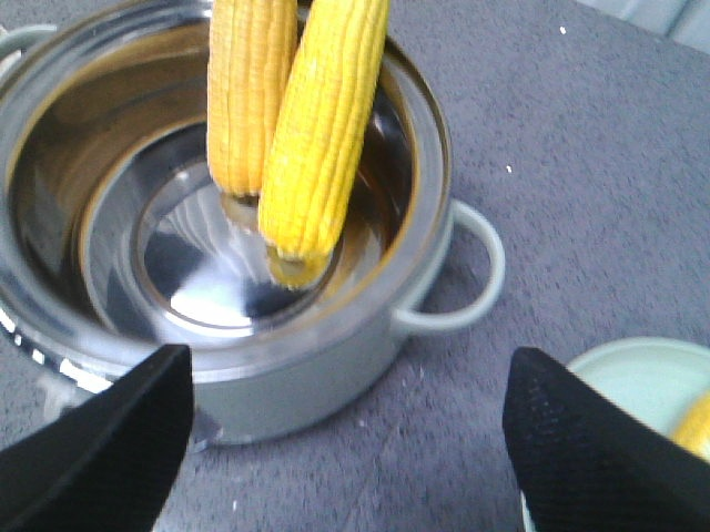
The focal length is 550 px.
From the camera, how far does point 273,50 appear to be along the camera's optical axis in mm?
302

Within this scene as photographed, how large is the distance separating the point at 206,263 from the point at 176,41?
14.0 centimetres

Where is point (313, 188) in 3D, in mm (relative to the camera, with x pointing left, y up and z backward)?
(24, 33, -301)

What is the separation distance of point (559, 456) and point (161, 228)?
327mm

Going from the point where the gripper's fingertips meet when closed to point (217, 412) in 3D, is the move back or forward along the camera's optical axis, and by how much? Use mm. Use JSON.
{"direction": "forward", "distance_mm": 130}

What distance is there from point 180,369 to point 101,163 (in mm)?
281

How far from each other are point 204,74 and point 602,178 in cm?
32.3

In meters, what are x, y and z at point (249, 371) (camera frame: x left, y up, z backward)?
(0.045, -0.051, -0.227)

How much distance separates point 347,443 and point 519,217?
0.715 feet

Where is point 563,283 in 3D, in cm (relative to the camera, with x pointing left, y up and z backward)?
(-15.1, -2.5, -40.7)

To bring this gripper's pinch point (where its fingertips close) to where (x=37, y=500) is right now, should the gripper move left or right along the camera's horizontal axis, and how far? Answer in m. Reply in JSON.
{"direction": "left", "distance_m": 0.036}

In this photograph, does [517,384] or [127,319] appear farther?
[127,319]

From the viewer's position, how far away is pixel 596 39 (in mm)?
544

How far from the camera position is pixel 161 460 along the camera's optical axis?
0.328 ft

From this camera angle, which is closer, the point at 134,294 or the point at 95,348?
the point at 95,348

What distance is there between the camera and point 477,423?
0.352 metres

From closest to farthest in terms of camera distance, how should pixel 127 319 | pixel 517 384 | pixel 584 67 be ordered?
pixel 517 384 < pixel 127 319 < pixel 584 67

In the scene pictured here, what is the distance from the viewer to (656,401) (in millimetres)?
354

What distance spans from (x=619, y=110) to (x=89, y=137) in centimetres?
43.4

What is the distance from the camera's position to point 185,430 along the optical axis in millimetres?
112

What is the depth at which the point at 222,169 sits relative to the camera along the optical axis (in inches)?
13.02

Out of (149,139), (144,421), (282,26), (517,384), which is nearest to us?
(144,421)

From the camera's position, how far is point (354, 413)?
1.147ft

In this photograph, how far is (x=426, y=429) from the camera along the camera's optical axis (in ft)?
1.142

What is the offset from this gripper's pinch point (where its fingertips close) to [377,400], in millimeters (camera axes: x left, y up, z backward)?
(-13, -68, -234)

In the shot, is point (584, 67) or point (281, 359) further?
point (584, 67)

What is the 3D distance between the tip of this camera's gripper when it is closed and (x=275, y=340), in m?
0.119
